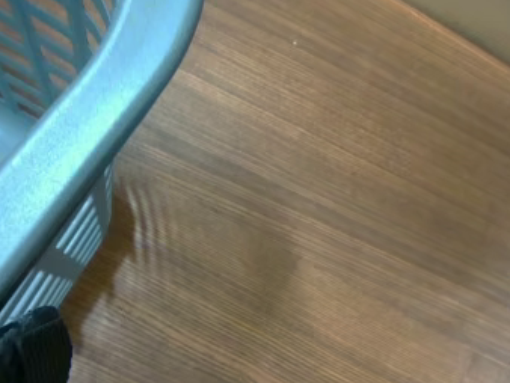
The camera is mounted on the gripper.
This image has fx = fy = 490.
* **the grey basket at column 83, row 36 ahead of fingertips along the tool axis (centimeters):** 14.3
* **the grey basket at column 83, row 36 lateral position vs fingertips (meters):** left 0.101
